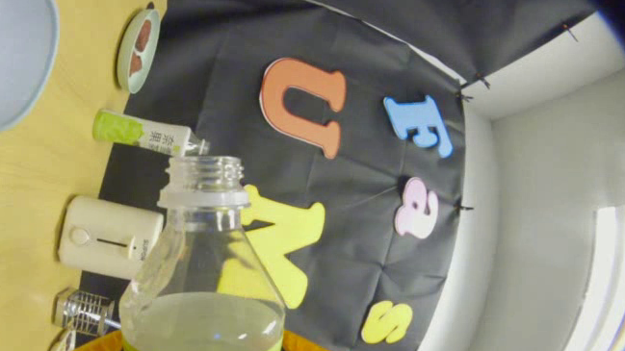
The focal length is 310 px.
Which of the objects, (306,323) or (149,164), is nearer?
(149,164)

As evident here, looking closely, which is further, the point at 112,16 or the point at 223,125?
the point at 223,125

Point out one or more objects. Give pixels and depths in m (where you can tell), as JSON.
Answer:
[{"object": "clear plastic bottle", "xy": [204, 278]}, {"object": "small round dish", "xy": [137, 51]}, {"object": "small green-labelled bottle", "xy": [145, 134], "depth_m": 0.461}]

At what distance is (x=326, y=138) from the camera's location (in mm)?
941

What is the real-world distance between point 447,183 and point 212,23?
1.107 meters

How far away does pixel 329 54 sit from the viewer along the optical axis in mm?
971

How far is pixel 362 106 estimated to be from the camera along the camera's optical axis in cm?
102.6

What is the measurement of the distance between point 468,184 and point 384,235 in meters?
0.625

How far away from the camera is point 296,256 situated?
2.866 feet

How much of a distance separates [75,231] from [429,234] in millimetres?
1181

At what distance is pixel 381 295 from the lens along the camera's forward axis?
3.408 ft

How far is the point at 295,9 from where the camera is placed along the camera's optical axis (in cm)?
91.2

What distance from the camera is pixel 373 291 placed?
102.0cm

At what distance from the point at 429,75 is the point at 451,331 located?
4.625 feet

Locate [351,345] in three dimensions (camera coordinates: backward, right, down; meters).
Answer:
(-0.977, 0.200, 0.690)

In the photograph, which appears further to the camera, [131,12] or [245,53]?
[245,53]

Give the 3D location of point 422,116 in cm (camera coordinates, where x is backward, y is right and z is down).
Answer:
(-118.5, 46.2, -27.2)

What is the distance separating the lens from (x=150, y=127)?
0.464 meters
